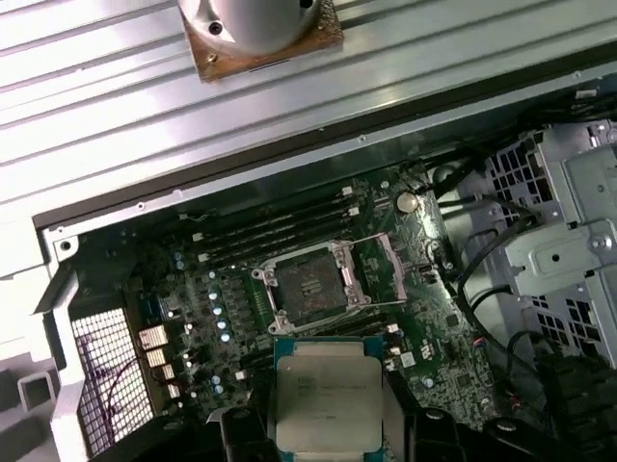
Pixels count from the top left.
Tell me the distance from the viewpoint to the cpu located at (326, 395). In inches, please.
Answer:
about 6.0 in
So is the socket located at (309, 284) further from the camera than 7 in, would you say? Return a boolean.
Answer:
true
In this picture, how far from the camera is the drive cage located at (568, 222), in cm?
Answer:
about 29.7 cm
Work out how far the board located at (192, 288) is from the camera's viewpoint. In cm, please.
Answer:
about 37.2 cm
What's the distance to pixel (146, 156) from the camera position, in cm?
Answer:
about 40.1 cm
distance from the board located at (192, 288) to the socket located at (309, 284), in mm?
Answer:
about 114 mm
